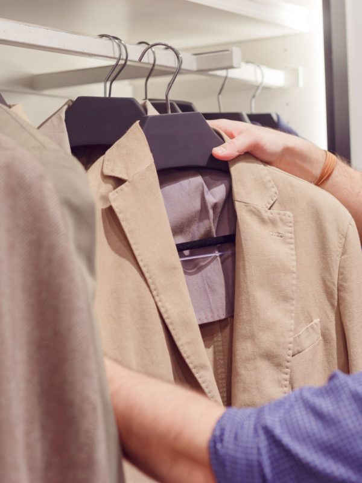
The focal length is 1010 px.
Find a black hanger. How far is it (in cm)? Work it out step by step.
Location: (182, 145)
Edges: (153, 44), (213, 245)
Apparent size = sqrt((213 - 153)**2 + (245 - 44)**2) = 210 px
True size ~ 25.2 cm
Distance from the camera = focal length * true size / apparent size = 1010 * 25.2 / 210 = 121.2 cm
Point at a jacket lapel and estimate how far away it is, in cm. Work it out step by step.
Location: (155, 246)
Edges: (119, 140), (218, 401)
Apparent size = sqrt((218 - 119)**2 + (401 - 140)**2) = 279 px
True size ~ 32.0 cm
Distance from the camera = focal length * true size / apparent size = 1010 * 32.0 / 279 = 115.8 cm
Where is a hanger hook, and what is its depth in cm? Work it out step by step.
Location: (176, 70)
Edges: (161, 41), (170, 113)
Apparent size = sqrt((170 - 161)**2 + (113 - 41)**2) = 73 px
True size ~ 9.5 cm
Distance from the camera = focal length * true size / apparent size = 1010 * 9.5 / 73 = 131.4 cm
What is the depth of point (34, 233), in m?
0.836
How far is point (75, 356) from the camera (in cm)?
83.8
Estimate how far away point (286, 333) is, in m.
1.207
